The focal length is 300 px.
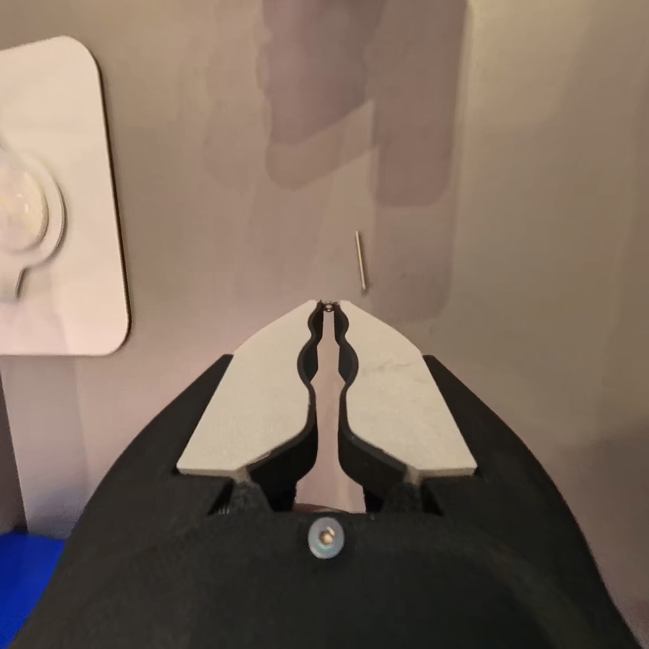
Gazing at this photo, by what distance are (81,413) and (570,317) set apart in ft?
1.216

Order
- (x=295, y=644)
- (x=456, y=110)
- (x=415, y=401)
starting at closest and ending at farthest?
(x=295, y=644), (x=415, y=401), (x=456, y=110)

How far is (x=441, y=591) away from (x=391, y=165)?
19.9 centimetres

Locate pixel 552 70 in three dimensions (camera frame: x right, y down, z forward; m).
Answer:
(0.124, -0.138, 0.163)

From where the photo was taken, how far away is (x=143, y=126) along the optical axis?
0.711 feet

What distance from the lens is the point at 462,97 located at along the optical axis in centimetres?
17.4

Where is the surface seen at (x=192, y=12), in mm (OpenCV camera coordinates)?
(-86, -203, 200)

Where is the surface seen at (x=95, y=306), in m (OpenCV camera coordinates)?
(-0.179, -0.013, 0.239)

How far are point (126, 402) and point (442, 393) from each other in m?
0.260

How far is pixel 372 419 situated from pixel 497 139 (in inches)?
7.28

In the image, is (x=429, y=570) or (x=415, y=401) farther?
(x=415, y=401)

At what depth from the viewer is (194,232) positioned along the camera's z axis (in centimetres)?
21.8

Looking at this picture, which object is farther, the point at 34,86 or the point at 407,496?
the point at 34,86

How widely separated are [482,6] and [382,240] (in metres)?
0.133

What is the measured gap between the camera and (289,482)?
0.239 feet

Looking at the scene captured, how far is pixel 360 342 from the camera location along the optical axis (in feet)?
0.327

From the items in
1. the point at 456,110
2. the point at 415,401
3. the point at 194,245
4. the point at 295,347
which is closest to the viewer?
the point at 415,401

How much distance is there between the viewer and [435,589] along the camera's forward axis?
0.043 metres

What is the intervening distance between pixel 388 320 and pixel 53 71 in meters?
0.299

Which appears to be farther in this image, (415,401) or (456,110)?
(456,110)

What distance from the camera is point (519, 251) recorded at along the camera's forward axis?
0.176m

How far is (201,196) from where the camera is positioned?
0.214m

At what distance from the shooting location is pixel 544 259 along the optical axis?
0.174m
